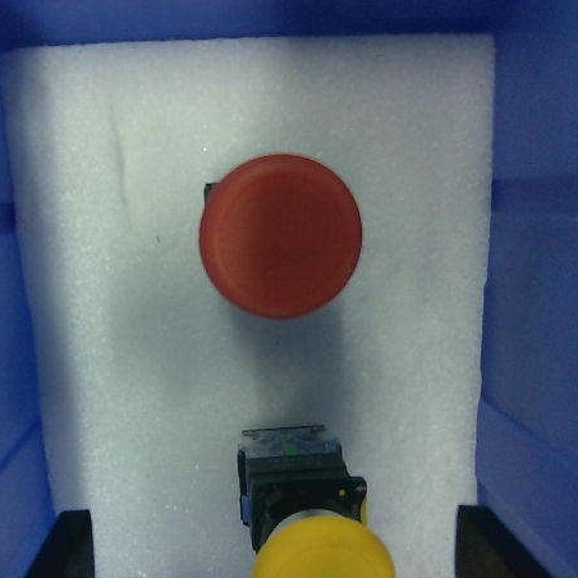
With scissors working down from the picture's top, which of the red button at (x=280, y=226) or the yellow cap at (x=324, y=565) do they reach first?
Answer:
the red button
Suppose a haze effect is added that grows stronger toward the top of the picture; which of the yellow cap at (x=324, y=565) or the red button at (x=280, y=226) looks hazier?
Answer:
the red button
